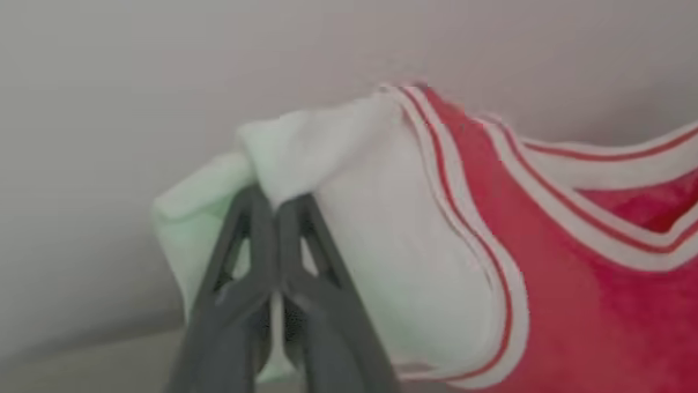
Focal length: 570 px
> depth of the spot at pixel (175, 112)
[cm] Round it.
33 centimetres.
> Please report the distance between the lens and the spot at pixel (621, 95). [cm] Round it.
43 centimetres.
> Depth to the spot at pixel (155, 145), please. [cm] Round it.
34 centimetres.
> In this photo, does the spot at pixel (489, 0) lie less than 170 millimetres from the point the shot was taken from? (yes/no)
No.
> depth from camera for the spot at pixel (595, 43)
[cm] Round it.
38 centimetres.
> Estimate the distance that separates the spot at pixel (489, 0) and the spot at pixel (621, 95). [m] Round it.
0.15 metres.
